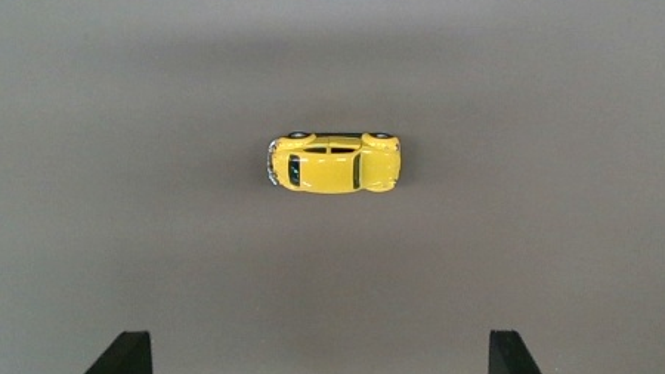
- Forward gap along the approach axis between gripper tips and the yellow beetle car?
- 28.5 cm
